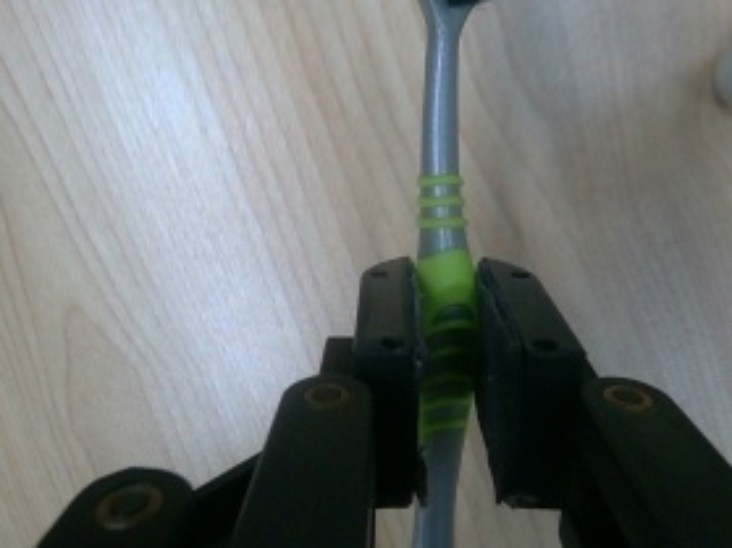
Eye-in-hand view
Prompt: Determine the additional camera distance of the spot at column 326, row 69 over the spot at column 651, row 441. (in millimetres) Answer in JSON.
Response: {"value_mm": 79}

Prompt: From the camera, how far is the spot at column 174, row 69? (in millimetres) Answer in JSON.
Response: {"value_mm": 143}

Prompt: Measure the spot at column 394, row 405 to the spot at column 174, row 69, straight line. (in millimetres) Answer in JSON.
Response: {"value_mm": 108}

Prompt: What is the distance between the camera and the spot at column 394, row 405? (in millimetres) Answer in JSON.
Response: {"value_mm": 77}

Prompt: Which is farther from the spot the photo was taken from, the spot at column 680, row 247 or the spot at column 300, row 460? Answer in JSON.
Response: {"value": "spot at column 680, row 247"}

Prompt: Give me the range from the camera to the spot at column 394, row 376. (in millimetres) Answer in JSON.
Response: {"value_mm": 76}

